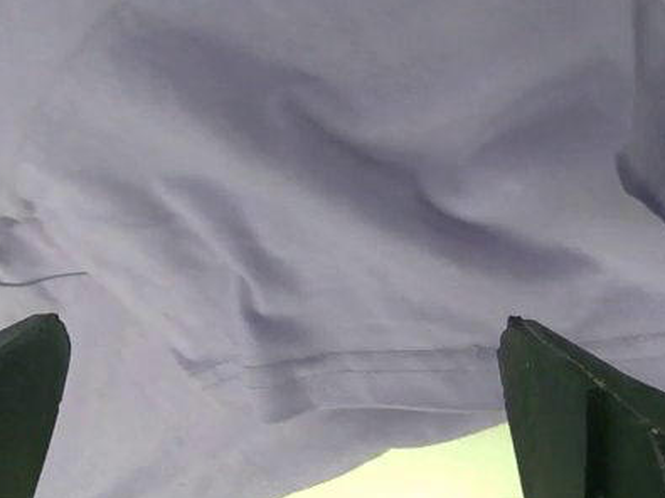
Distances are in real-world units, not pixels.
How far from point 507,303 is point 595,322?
26mm

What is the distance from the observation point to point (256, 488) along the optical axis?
28.8cm

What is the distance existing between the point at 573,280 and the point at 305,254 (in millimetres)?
81

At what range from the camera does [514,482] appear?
0.256 m

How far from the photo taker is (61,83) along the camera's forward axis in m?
0.222

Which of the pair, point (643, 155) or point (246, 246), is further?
point (246, 246)

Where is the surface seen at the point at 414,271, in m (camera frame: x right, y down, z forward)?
(0.025, 0.007, 0.223)

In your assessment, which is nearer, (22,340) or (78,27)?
(22,340)

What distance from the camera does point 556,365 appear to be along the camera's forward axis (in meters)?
0.112

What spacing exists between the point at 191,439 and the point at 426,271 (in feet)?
0.412

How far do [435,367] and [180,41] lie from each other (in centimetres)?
13.0

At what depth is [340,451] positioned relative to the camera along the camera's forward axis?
268 mm

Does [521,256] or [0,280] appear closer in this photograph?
[521,256]

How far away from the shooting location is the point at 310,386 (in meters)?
0.255

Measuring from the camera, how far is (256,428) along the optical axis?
27.3cm

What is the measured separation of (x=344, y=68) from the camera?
0.198m

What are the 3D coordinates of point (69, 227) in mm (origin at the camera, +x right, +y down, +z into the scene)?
(-92, -7, 248)

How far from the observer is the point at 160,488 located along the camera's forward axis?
30.3 centimetres

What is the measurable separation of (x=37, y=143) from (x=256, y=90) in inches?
3.21

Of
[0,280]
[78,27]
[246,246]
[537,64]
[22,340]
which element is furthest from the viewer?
[0,280]

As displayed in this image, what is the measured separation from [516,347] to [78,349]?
0.196 m

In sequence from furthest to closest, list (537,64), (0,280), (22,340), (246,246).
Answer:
(0,280) → (246,246) → (537,64) → (22,340)

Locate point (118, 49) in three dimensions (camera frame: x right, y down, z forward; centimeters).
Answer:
(-6.4, -5.9, 21.2)
